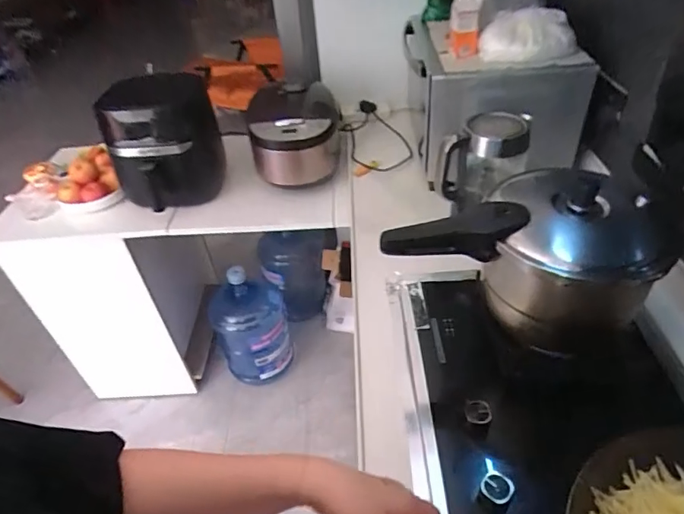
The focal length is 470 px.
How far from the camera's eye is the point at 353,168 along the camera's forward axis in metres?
1.305

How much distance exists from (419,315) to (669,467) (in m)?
0.434

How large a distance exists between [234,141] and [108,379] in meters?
0.941

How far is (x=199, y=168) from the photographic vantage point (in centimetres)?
121.4

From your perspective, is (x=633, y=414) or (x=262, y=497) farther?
(x=633, y=414)

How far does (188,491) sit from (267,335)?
46.22 inches

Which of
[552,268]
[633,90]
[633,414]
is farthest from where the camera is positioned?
[633,90]

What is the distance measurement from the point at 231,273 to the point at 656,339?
1.136m

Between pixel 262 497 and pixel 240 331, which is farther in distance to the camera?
pixel 240 331

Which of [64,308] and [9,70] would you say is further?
[9,70]

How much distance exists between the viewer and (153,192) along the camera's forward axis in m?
1.225

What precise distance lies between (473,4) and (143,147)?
2.823ft

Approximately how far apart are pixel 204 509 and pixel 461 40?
41.67 inches

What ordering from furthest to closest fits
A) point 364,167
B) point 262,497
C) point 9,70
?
point 9,70, point 364,167, point 262,497

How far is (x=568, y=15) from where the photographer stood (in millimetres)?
919

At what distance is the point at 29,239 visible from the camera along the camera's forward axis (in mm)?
1307

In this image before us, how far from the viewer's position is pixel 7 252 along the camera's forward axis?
1.331 metres

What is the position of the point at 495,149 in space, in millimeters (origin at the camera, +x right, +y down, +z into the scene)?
(292, -205, 898)

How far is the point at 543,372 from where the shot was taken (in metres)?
0.764

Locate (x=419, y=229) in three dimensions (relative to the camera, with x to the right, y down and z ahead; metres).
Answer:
(0.114, -0.041, 0.694)

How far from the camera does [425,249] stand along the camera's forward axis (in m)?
0.678

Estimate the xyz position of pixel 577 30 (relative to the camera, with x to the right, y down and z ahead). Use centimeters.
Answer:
(47.6, -45.6, 95.0)

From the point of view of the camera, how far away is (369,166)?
130.6cm
